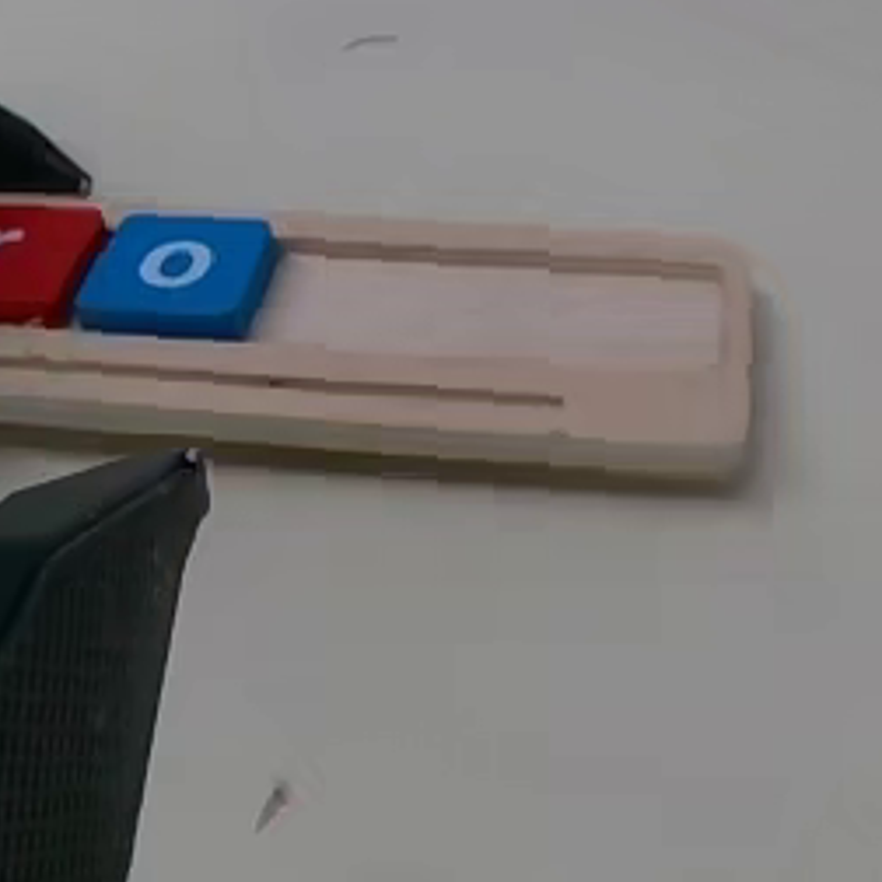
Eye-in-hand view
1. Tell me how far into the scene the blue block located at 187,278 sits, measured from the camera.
10.4 in
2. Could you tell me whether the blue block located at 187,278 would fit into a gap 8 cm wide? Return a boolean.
true
